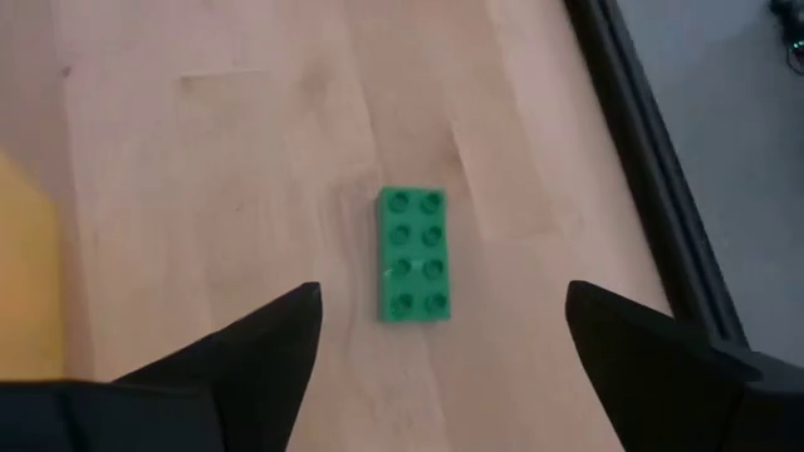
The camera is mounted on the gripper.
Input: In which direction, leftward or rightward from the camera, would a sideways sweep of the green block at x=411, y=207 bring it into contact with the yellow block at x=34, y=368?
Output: leftward
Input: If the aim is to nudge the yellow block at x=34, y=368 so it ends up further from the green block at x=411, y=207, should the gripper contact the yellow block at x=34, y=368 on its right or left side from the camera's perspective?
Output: right
